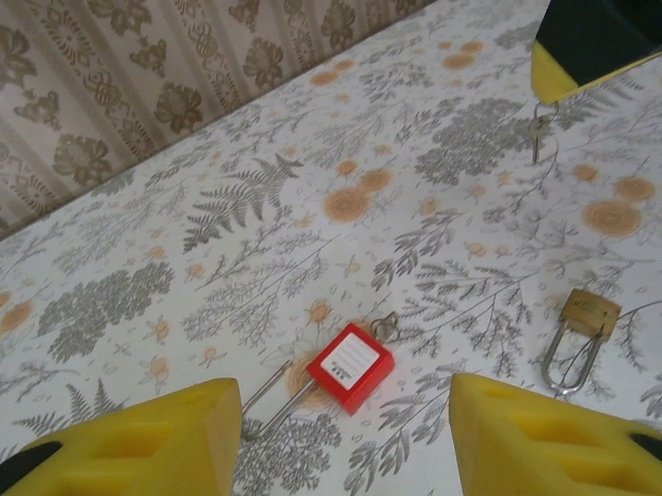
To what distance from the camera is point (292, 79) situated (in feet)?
2.07

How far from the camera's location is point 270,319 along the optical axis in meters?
0.32

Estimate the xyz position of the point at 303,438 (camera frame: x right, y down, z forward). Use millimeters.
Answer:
(-20, 121, 255)

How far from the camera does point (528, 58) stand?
0.49m

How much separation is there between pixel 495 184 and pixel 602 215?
88 mm

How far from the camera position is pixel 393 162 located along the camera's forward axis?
1.361 feet

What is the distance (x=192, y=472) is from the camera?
67mm

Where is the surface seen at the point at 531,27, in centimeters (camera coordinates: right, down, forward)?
(26.7, -30.1, 54.2)

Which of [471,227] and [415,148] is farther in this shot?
[415,148]

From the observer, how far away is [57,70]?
17.87 inches

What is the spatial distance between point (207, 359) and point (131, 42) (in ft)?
1.33

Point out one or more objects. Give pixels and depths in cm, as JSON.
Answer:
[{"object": "key", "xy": [386, 329], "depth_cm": 28.1}]

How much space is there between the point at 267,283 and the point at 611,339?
0.829 ft

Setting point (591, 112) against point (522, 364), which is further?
point (591, 112)

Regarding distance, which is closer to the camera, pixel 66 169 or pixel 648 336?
pixel 648 336

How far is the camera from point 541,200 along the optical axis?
341 millimetres

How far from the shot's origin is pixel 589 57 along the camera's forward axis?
0.20 m

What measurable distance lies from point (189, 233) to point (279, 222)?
97 mm
